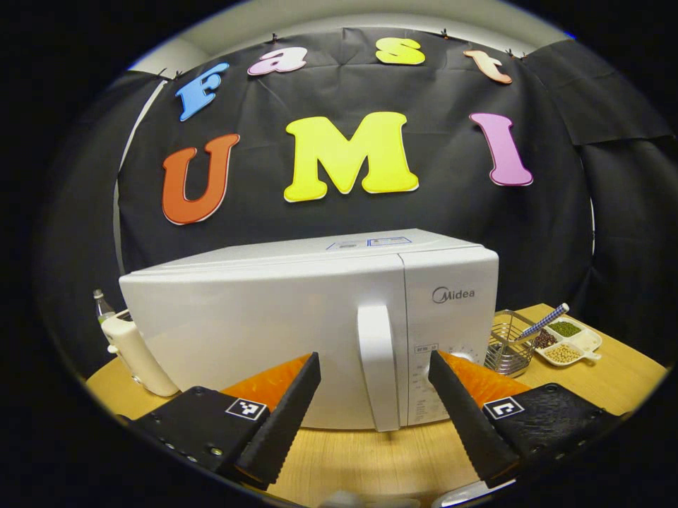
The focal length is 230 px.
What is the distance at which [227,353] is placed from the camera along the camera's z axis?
16.2 cm

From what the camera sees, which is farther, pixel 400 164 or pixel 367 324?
pixel 400 164

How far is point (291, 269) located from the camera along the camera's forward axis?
149 millimetres

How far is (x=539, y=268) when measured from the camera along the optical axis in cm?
48.9

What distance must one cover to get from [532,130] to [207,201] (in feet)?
3.520

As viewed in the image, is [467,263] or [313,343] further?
[313,343]

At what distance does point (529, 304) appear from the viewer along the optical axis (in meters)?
0.504

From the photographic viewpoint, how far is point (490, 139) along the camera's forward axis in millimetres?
470

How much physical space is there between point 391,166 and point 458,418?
0.590m

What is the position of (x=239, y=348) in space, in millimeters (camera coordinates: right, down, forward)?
(-86, 86, 159)

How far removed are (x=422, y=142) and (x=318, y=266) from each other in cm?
56.7

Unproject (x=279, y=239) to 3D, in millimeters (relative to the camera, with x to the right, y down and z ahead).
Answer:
(-155, -42, 569)

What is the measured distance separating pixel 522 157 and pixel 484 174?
0.187m

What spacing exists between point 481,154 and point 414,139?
0.657 feet

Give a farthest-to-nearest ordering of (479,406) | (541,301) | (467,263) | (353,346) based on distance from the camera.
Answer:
(541,301) > (353,346) > (467,263) > (479,406)

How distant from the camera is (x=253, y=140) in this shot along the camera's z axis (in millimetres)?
550

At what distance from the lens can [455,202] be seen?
0.516 m

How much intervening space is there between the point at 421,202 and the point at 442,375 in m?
0.511

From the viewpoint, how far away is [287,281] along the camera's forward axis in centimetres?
14.4

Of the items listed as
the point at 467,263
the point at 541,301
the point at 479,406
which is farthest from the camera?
the point at 541,301

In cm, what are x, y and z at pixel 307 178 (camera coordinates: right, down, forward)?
(-8.8, -22.2, 55.5)

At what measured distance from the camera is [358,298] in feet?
0.461

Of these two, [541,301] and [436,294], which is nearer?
[436,294]
